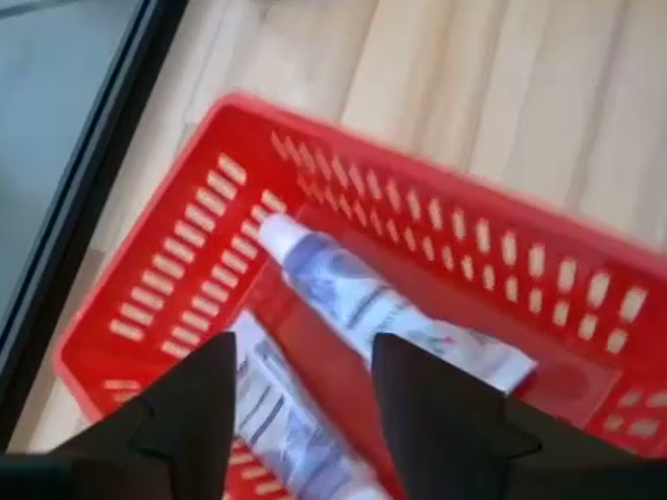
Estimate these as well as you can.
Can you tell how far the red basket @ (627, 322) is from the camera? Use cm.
Around 11.4 cm
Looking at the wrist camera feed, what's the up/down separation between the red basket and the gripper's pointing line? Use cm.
0.6 cm up
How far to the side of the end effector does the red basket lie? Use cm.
7.3 cm to the right
